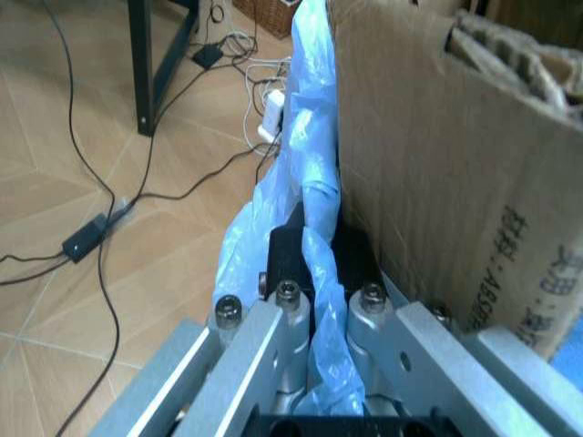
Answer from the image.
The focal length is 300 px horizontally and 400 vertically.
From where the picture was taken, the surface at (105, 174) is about 102.5cm away.
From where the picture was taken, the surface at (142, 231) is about 96.2cm away.
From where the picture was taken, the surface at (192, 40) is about 157.6cm away.
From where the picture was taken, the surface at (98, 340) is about 77.6cm away.
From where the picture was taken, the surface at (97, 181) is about 100.4cm away.
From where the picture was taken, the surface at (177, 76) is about 139.5cm away.
